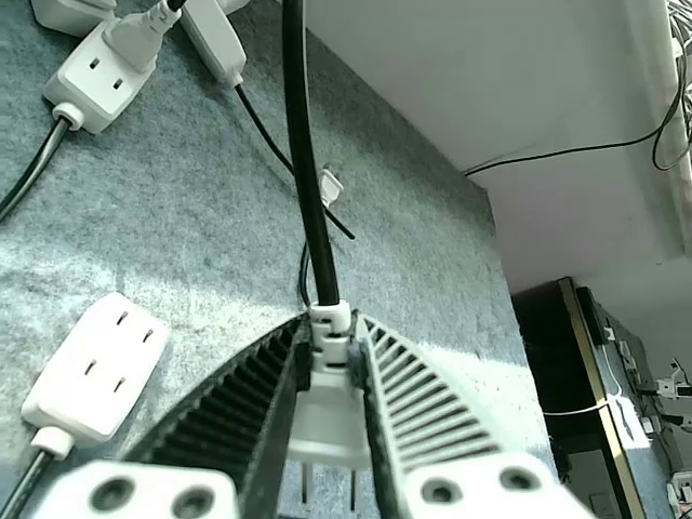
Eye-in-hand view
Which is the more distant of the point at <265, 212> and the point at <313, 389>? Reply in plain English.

The point at <265, 212> is the more distant one.

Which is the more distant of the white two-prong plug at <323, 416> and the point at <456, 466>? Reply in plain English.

The white two-prong plug at <323, 416> is the more distant one.

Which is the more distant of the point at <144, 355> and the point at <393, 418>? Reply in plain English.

The point at <144, 355> is the more distant one.

